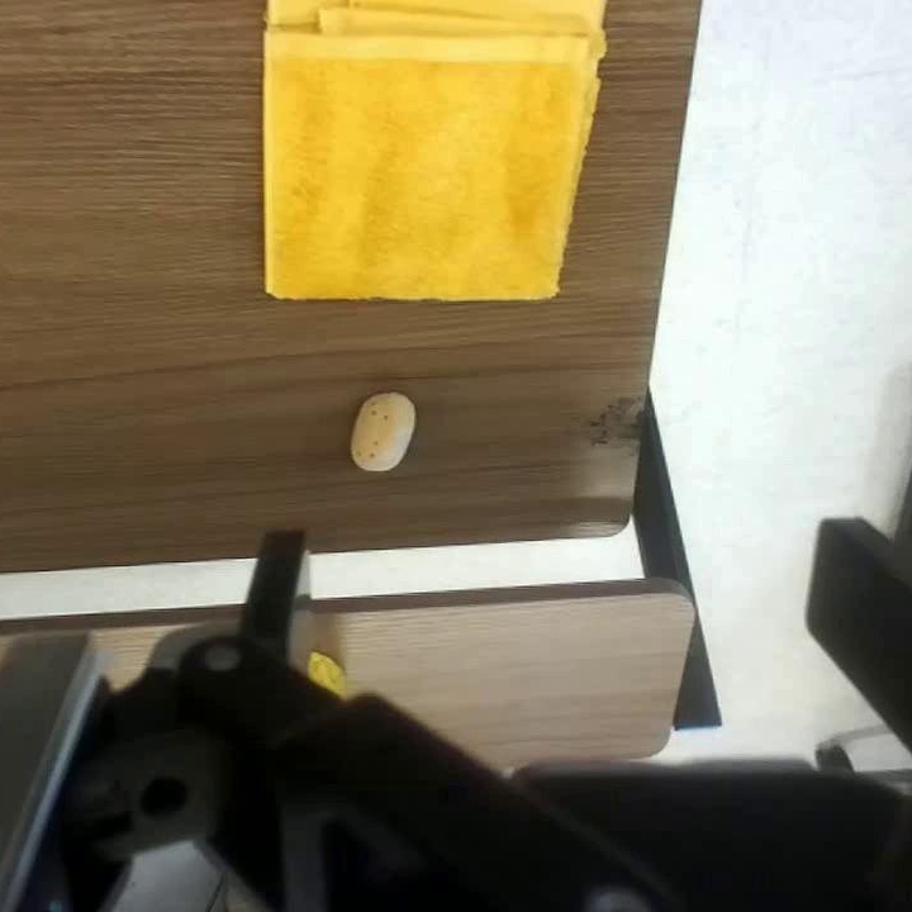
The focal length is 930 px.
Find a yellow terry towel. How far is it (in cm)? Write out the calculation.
Position in the image: (427, 99)
Endpoints: (265, 150), (583, 150)
Span in the image = 583 - 265 = 318 px
Real span ≈ 18.6 cm
Depth = focal length × real span / span in the image = 930 × 18.6 / 318 = 54.4 cm
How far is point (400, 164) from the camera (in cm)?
54.8
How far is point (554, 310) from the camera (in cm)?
60.9
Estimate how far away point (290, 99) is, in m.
0.528
